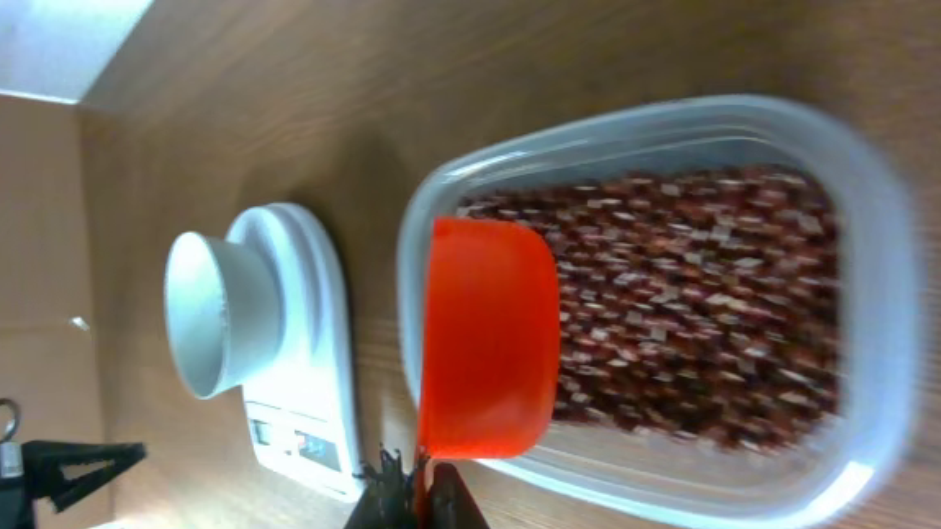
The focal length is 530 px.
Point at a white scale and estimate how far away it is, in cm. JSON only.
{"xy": [297, 395], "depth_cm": 40.3}
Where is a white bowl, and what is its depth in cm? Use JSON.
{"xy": [221, 285], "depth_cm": 34.1}
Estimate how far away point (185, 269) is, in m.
0.42
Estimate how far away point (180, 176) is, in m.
0.63
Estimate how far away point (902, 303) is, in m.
0.11
